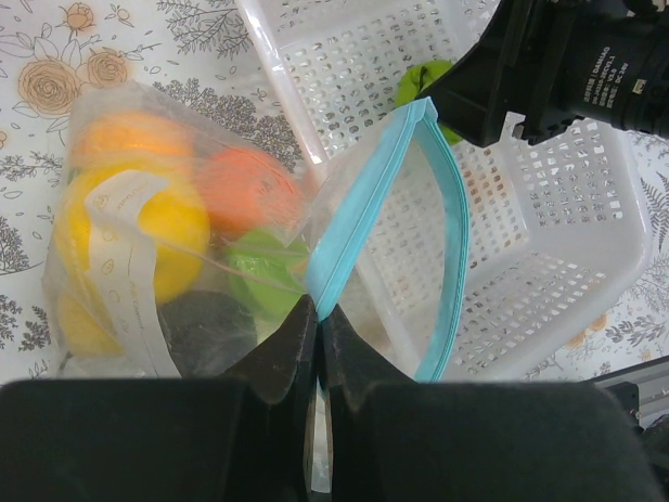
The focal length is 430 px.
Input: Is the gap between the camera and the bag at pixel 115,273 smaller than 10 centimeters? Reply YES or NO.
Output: NO.
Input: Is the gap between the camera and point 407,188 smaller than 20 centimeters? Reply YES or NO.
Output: NO.
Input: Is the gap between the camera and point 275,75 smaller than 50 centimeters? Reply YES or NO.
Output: YES.
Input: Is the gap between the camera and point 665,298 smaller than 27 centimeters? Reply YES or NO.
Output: NO.
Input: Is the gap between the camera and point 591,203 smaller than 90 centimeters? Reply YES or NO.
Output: YES.
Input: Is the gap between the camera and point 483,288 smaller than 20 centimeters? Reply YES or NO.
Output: NO.
